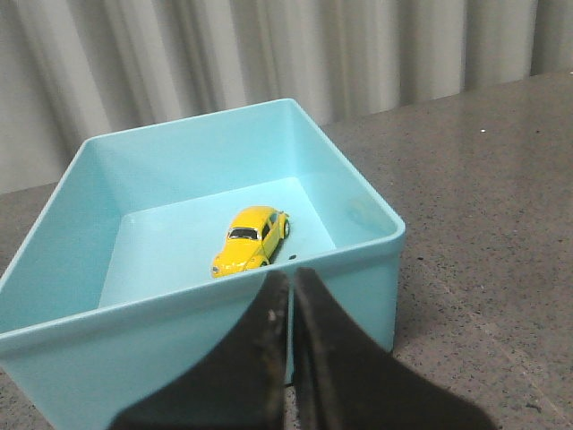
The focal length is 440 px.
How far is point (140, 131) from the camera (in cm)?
49.3
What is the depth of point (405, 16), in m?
0.707
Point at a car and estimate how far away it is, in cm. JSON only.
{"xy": [260, 227], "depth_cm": 39.2}
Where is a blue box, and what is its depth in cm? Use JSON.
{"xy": [94, 255], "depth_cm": 40.8}
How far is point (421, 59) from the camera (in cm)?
75.1
